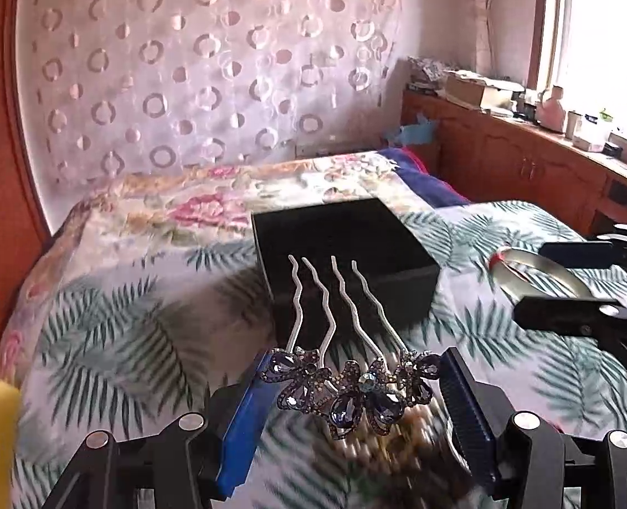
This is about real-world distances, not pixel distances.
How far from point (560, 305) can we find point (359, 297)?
13.4 cm

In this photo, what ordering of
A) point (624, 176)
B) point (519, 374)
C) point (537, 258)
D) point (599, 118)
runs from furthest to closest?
1. point (599, 118)
2. point (624, 176)
3. point (519, 374)
4. point (537, 258)

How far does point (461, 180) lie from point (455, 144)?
216 mm

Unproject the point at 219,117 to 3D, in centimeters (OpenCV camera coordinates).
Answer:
(-57.6, -80.9, 185.2)

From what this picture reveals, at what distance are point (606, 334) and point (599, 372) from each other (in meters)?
0.17

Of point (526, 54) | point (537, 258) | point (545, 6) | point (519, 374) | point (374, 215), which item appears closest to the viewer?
point (537, 258)

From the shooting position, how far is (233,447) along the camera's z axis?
7.0cm

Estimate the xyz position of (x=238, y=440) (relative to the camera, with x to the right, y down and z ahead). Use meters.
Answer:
(-0.020, 0.045, 0.073)

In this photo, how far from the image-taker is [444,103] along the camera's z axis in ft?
5.72

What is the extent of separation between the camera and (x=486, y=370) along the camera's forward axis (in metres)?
0.22

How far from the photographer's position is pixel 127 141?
1726mm

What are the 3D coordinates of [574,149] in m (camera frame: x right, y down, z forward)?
(1.037, -0.448, 1.033)

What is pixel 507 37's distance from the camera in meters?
1.54

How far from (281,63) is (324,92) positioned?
13.14 inches

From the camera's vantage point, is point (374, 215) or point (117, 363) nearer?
point (117, 363)

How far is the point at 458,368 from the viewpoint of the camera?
3.59 inches

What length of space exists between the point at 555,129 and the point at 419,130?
30.49 inches

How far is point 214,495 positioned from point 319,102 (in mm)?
2157

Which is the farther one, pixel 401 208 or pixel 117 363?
pixel 401 208

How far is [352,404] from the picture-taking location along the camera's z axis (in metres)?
0.11

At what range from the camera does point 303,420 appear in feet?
0.66

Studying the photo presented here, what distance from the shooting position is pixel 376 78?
1.97 meters

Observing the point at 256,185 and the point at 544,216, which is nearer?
the point at 544,216
